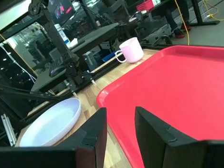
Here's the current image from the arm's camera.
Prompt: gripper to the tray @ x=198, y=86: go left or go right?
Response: right

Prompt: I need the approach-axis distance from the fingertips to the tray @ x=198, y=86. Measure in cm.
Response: about 24.5 cm

